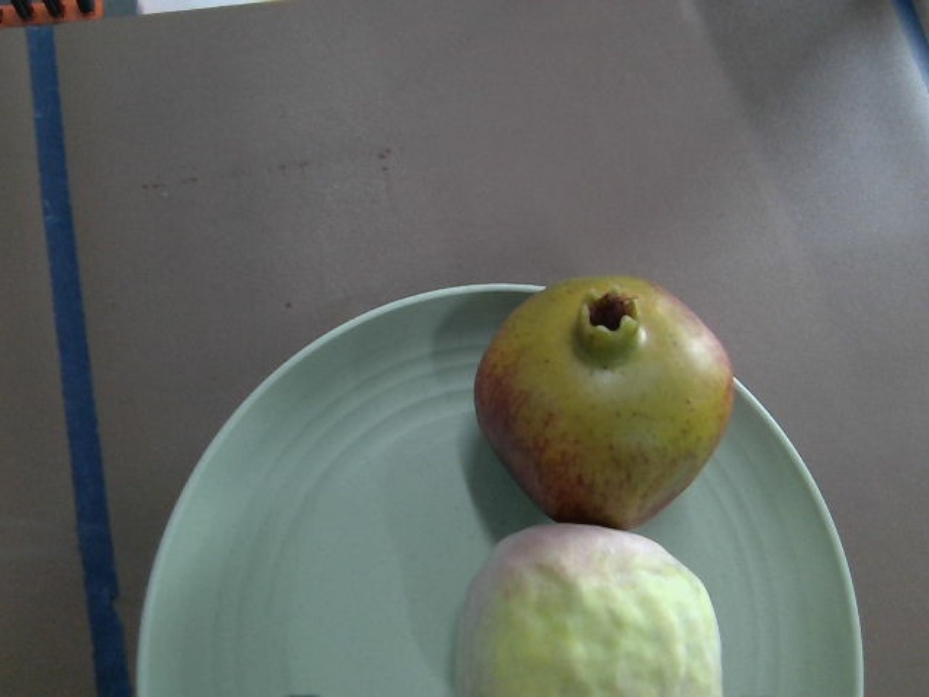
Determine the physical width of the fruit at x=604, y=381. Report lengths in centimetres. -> 7.0
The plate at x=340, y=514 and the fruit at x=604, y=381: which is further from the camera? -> plate
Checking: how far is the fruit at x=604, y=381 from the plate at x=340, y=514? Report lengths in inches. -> 4.1
